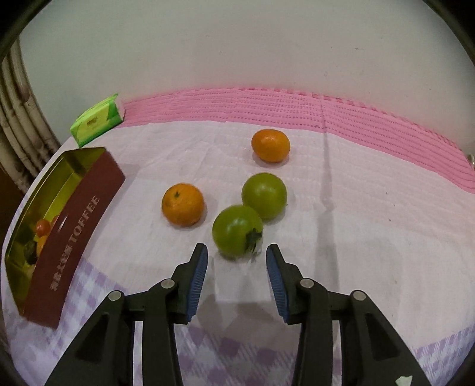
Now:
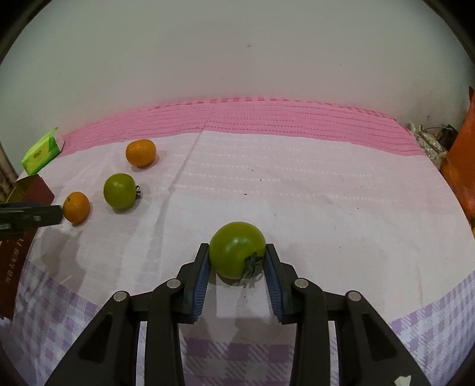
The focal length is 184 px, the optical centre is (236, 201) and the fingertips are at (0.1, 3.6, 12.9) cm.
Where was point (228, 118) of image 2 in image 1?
[342, 122]
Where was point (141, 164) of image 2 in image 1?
[271, 159]
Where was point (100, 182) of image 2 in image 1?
[206, 170]
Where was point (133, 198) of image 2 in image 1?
[284, 207]
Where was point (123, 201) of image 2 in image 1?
[274, 209]
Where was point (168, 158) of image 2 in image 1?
[301, 158]
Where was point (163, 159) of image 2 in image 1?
[294, 158]
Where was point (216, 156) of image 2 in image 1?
[356, 169]
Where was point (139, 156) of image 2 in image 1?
[272, 150]
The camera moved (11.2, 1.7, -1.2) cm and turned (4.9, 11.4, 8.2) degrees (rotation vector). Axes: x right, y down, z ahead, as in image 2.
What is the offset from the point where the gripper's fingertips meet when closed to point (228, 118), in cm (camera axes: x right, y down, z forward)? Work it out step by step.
Same point in image 1: (342, 122)
Lens distortion: too large to triangulate
Depth by eye ≈ 28.2 cm
Right of the camera ≈ -1.4 cm
Down from the camera ≈ -13.8 cm
From the fingertips = (right, down, depth) - fingertips = (-1.4, -13.8, 28.2) - (0.1, 3.6, 12.9) = (-1.5, -17.4, 15.3) cm
Would closing now pinch that exact spot? no
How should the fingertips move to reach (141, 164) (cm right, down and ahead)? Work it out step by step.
Same point in image 1: (271, 159)
Lens distortion: too large to triangulate
Depth by eye ≈ 19.7 cm
Right of the camera ≈ -11.5 cm
Down from the camera ≈ -4.5 cm
From the fingertips = (right, down, depth) - fingertips = (-11.5, -4.5, 19.7) - (0.1, 3.6, 12.9) = (-11.6, -8.1, 6.8) cm
Would closing now pinch that exact spot? no
